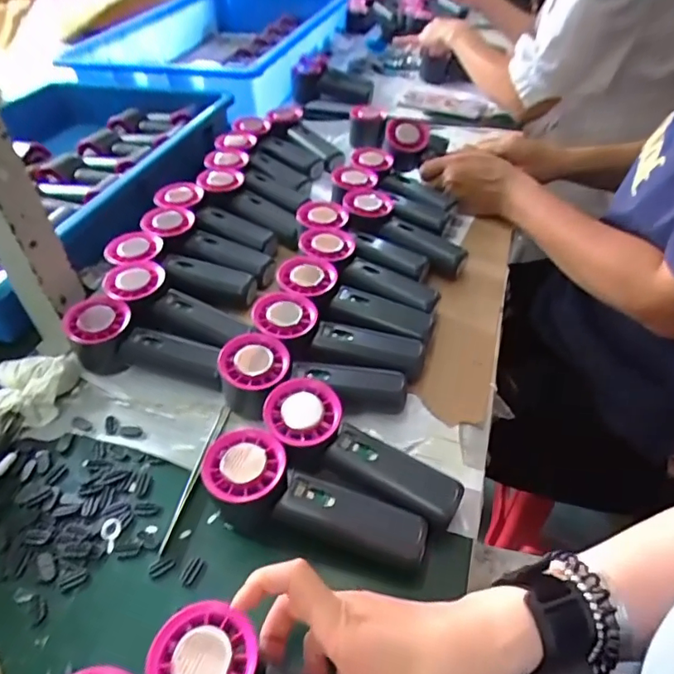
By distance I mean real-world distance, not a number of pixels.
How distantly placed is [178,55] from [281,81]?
63.9cm

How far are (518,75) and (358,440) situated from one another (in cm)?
77.2

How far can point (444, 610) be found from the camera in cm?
28.5

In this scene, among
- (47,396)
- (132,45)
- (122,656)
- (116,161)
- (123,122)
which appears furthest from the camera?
(132,45)

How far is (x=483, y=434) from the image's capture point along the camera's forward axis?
43.2 centimetres

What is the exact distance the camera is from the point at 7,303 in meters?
0.505

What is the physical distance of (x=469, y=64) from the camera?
39.20 inches

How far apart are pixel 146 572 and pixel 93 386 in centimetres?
19.3

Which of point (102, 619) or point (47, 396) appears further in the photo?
point (47, 396)

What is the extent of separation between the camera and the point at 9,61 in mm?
1313

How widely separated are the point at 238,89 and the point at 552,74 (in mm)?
534

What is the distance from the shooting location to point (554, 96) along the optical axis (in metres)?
0.919

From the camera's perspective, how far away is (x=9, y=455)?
0.419 m

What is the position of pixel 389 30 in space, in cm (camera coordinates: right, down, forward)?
(13.2, -76.8, 129.3)

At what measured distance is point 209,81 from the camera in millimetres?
887

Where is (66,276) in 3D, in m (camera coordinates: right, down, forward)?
(-0.260, -0.058, 0.496)

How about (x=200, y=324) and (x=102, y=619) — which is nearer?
(x=102, y=619)

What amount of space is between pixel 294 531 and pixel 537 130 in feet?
2.986

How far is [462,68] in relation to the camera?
1007 millimetres

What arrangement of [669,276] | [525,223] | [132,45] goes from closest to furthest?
[669,276] → [525,223] → [132,45]

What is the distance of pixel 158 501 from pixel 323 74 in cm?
84.2

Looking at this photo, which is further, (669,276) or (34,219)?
(669,276)

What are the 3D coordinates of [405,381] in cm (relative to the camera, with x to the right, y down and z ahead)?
(5.9, 3.8, 44.7)
